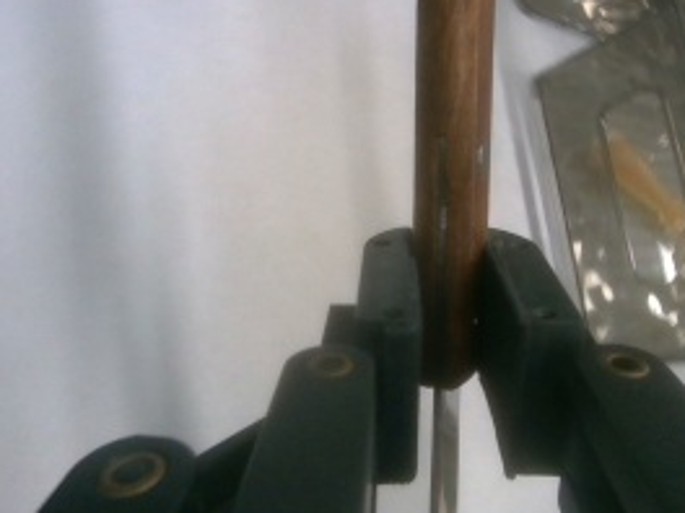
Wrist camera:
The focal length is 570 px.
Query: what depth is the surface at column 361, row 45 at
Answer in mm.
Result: 216 mm
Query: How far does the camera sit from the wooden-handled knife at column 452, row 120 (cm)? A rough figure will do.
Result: 8 cm
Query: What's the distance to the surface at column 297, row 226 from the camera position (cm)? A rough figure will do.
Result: 19 cm
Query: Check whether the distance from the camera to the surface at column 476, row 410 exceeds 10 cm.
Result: Yes
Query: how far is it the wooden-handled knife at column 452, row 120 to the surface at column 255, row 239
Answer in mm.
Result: 102 mm
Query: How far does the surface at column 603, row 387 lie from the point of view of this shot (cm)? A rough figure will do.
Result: 6 cm
